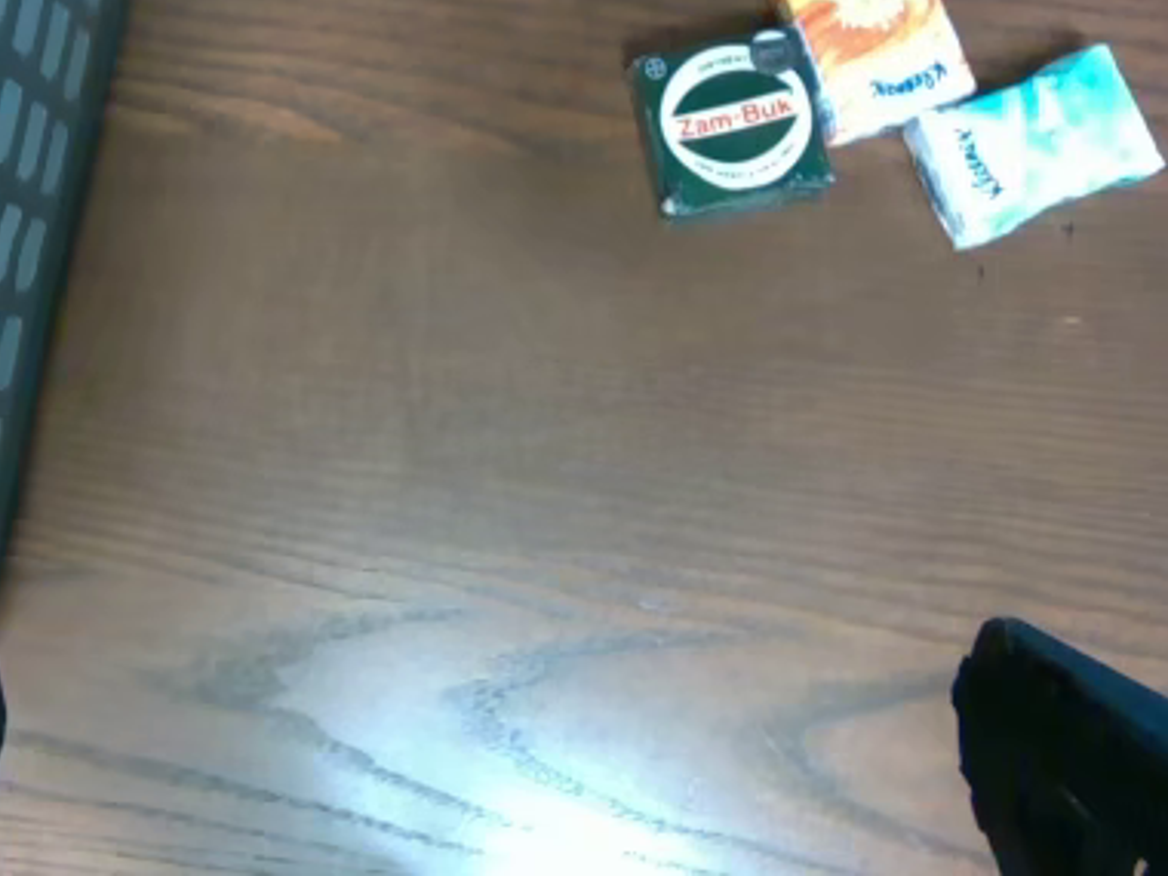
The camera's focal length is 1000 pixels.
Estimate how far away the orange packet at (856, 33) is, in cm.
36.0
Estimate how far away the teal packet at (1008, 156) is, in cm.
34.2
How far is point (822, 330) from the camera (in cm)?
38.4
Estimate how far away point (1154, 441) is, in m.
0.37
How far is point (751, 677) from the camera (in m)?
0.37
